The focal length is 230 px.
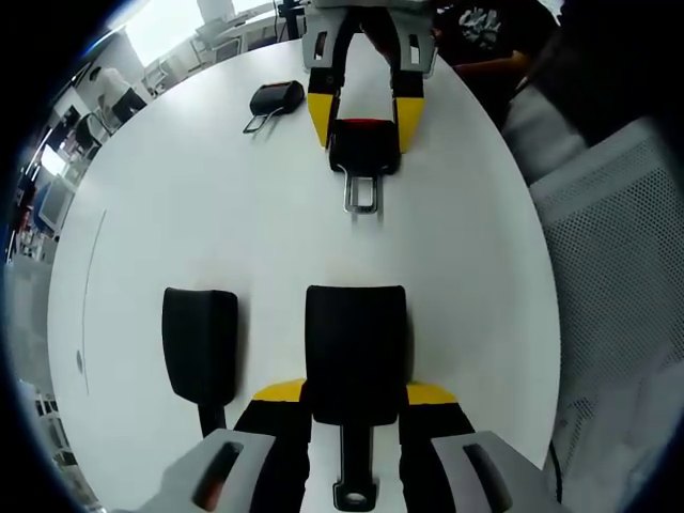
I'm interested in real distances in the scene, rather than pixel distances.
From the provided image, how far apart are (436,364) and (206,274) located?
17.4 cm

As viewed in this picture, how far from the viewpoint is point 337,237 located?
0.489 ft

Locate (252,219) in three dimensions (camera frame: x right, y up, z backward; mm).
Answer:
(-75, 39, -155)

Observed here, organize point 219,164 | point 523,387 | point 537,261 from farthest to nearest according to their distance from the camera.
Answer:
point 219,164, point 537,261, point 523,387

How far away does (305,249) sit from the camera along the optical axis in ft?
0.485

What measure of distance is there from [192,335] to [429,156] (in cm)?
21.7

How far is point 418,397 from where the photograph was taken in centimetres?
8.7

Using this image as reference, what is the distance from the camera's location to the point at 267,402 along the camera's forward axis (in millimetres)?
74

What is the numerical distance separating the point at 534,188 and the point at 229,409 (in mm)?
326

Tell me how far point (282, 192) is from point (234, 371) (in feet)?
0.438

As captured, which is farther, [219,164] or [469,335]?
[219,164]

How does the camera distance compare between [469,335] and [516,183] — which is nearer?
[469,335]

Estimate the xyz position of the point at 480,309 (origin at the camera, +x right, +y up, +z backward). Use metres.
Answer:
(0.086, -0.025, -0.134)

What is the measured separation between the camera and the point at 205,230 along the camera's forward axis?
0.511 ft

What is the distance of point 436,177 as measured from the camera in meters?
0.159

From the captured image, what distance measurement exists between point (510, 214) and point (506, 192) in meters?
0.022

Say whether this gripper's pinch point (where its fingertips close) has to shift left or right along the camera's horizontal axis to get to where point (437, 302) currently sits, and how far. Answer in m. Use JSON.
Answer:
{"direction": "right", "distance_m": 0.051}

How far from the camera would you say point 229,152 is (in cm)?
17.7

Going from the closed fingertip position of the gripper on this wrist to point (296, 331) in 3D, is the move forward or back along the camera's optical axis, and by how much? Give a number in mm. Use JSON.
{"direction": "forward", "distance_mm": 19}

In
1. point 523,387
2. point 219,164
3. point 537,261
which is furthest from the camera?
point 219,164

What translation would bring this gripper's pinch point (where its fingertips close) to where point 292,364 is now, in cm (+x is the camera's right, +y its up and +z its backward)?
(-4.1, 0.1, -1.4)

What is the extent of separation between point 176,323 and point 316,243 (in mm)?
108

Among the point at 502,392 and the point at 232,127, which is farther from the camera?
the point at 232,127

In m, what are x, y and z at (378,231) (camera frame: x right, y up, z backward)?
(0.018, 0.027, -0.149)

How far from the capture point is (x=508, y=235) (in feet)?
0.479

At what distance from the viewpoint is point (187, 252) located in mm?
152

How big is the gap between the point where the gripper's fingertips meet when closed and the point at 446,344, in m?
0.059
